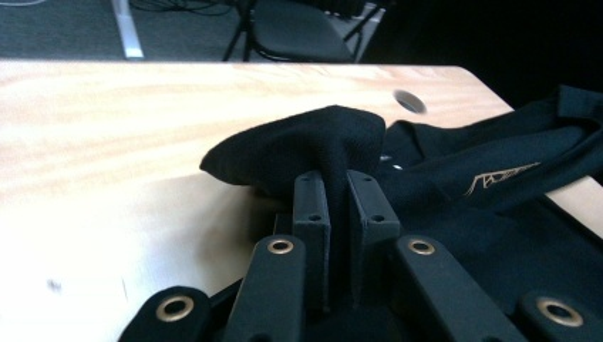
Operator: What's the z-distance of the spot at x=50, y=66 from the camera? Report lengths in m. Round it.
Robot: about 0.26 m
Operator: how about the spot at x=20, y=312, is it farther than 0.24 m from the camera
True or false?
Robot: false
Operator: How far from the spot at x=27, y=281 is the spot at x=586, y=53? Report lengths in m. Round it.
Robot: about 1.33 m
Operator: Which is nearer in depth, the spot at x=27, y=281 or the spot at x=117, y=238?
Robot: the spot at x=27, y=281
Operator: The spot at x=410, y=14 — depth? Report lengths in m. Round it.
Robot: about 1.29 m
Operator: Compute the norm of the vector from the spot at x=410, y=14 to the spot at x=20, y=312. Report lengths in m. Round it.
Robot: about 1.48 m
